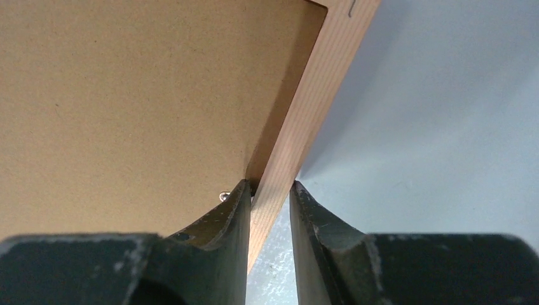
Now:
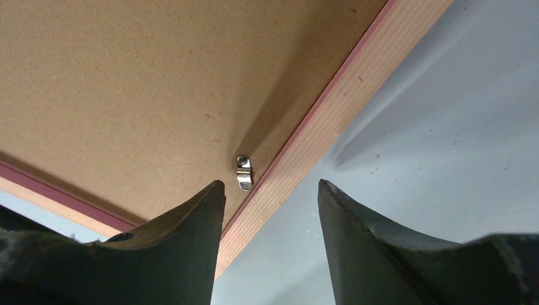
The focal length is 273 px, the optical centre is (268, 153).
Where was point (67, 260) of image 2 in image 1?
on the gripper
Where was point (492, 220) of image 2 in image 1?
hidden
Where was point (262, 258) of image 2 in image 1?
out of view
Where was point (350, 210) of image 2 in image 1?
on the gripper
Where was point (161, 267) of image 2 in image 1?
on the gripper
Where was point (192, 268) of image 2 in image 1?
on the gripper
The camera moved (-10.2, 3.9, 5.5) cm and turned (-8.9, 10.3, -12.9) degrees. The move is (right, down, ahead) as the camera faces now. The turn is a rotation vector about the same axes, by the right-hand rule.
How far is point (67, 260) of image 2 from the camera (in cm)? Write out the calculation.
Same point in image 1: it moves with the camera, so can't triangulate
Depth ≈ 4.0 cm
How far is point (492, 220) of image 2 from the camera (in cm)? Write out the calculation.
Same point in image 1: hidden, so can't triangulate
Depth ≈ 16.0 cm
